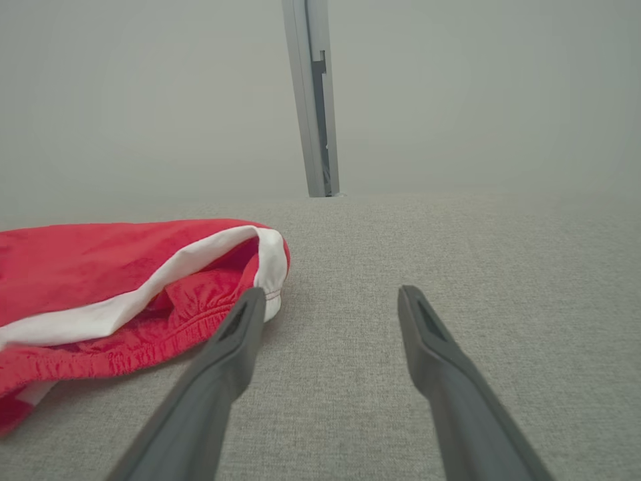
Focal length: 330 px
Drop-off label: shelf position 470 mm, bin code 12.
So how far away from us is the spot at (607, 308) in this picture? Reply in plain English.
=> 19.9 centimeters or so.
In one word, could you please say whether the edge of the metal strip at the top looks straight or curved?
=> Straight
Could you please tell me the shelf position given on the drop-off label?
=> 470 mm
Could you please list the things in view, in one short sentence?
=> A red and white piece of fabric lies on a grey textured surface, with a metal strip behind it and two gripper fingers in front.
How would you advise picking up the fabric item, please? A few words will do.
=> Pinch a raised fold and lift gently.
